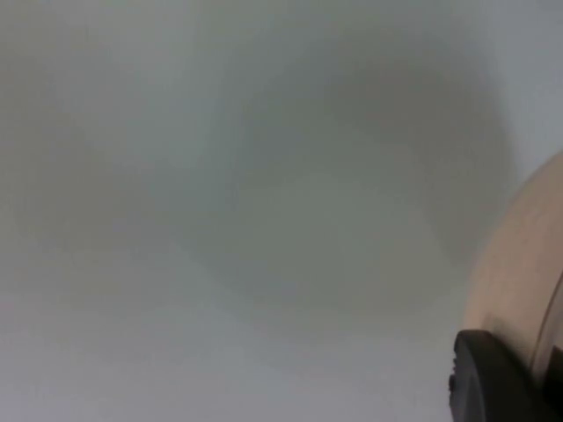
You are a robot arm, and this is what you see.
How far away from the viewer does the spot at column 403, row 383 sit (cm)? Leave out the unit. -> 24.2
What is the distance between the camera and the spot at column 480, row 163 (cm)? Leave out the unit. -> 24.1
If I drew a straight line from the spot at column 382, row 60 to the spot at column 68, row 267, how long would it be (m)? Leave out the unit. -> 0.150
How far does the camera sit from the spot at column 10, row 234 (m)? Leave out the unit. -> 0.197
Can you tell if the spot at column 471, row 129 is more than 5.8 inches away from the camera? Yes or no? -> Yes.
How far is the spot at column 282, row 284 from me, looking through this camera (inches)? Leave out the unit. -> 8.8
